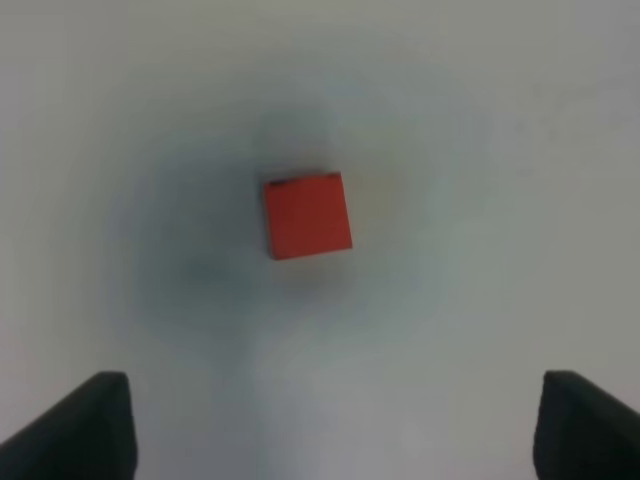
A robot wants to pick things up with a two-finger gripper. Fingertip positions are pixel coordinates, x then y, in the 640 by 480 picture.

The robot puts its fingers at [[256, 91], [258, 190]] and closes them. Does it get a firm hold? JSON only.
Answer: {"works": false, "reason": "finger_hits_object"}

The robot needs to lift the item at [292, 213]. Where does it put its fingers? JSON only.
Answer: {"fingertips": [[251, 224], [359, 208]]}

